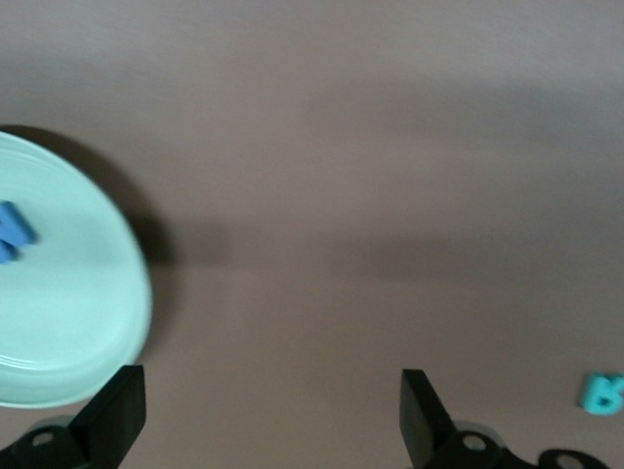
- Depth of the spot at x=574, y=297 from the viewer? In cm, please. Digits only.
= 32
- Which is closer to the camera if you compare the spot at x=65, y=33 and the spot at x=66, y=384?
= spot at x=65, y=33
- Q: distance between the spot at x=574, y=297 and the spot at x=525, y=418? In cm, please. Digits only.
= 11
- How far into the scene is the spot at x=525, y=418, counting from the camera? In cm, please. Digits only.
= 35
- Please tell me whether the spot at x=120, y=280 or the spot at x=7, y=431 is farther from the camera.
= spot at x=7, y=431
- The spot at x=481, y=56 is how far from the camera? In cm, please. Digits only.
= 26
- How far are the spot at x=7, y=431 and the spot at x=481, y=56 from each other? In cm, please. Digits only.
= 45
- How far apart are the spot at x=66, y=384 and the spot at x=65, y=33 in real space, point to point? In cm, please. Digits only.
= 24
